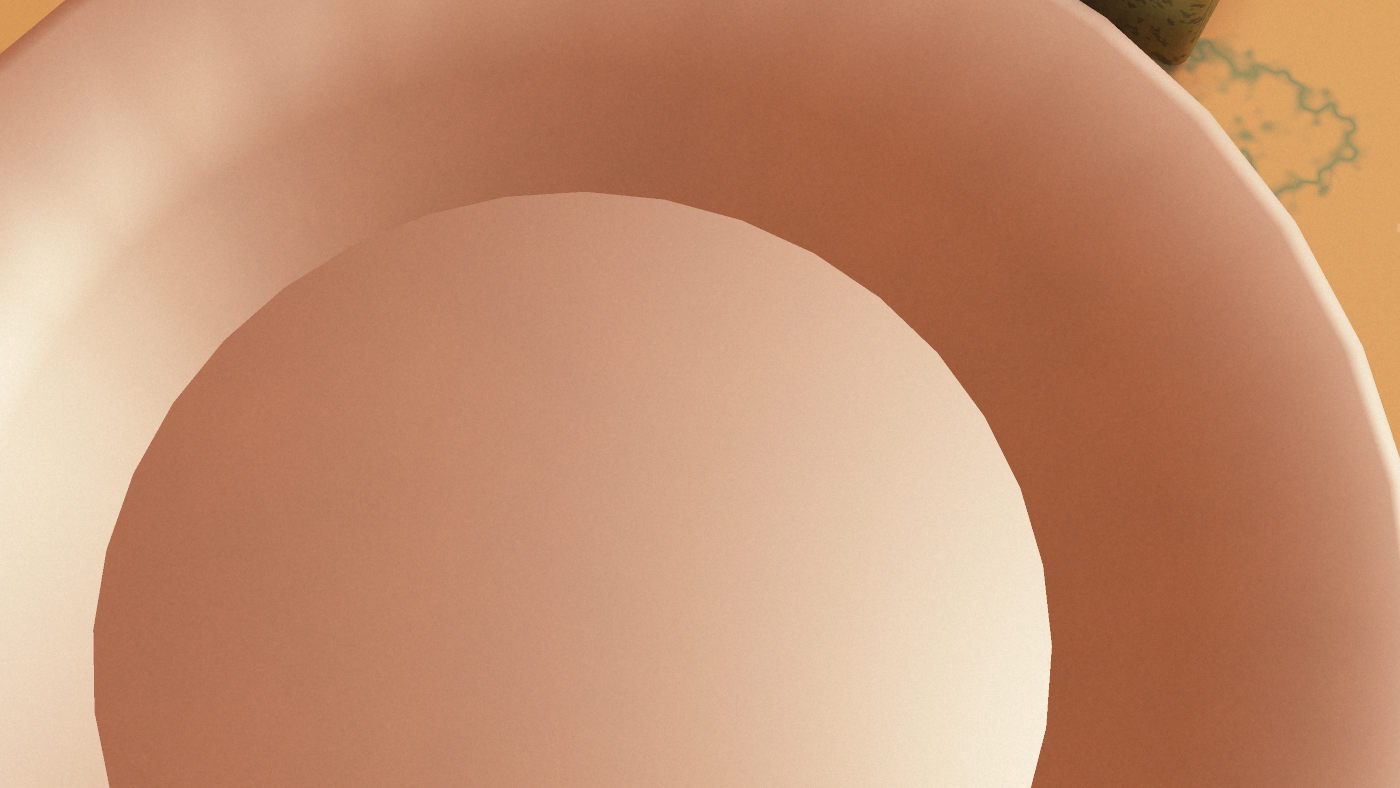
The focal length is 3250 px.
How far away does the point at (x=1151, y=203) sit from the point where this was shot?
Roughly 0.499 m from the viewpoint.
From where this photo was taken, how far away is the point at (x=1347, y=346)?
Its depth is about 0.488 m.
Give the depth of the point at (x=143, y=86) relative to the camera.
Its depth is about 0.504 m.
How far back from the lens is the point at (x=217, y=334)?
Estimated at 0.504 m.
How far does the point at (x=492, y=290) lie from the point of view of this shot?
It's roughly 0.507 m from the lens.
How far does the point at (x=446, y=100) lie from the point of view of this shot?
Looks like 0.511 m.
